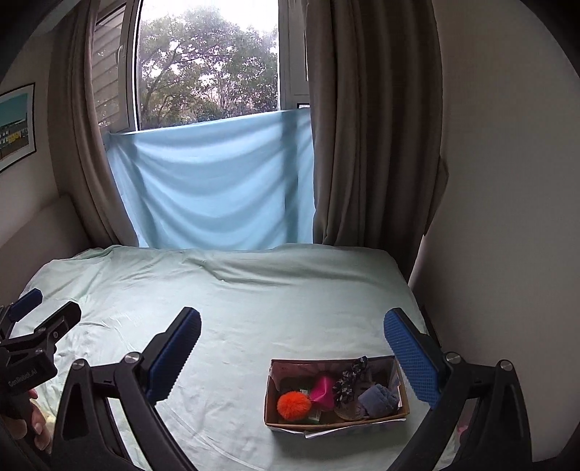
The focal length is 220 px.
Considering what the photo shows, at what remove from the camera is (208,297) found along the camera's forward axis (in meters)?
0.800

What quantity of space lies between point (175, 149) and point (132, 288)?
0.745 meters

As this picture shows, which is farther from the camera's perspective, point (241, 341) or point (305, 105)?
point (305, 105)

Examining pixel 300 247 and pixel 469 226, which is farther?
pixel 300 247

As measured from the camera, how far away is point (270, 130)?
3.111 ft

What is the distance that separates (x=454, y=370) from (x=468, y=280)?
30.97 inches

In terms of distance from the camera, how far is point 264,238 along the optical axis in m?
1.272

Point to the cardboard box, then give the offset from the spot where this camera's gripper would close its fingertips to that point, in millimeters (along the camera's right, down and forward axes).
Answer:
(337, 395), offset (108, 303, 298)

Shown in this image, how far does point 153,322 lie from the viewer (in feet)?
2.231

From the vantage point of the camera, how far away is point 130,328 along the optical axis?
64.2cm

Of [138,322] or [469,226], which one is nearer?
[469,226]

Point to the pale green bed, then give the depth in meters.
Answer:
(254, 308), 0.756 meters

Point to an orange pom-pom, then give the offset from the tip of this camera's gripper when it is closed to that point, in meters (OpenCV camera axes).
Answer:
(293, 406), offset (0.005, 0.304, 0.265)

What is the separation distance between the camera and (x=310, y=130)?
3.082ft

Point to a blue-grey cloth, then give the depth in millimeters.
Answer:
(379, 399), 381 millimeters

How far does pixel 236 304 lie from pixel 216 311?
7.8 centimetres

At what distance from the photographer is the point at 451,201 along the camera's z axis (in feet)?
2.315

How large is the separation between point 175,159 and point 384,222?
1136mm

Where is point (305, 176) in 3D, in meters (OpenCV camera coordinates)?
(0.076, -0.359, 1.068)

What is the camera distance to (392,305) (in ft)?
2.355

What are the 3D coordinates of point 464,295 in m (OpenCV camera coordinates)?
(0.632, 0.168, 0.614)
